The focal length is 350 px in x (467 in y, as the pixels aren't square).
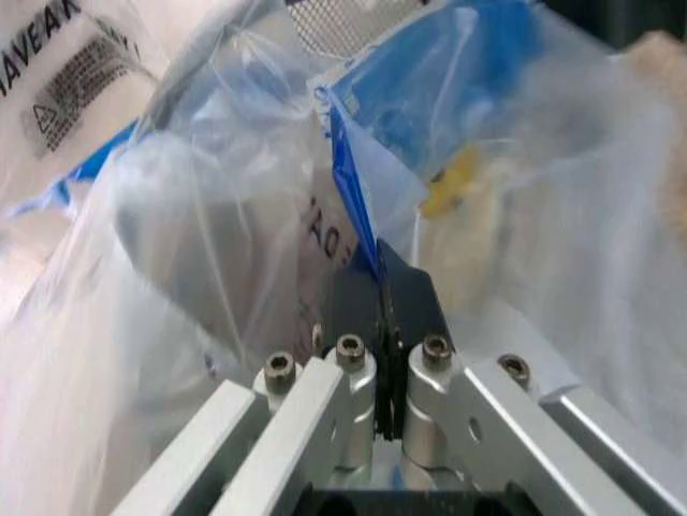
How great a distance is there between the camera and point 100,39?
0.341 m

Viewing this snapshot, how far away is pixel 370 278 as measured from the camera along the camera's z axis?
0.385 feet

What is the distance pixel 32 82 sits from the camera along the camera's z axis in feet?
1.005
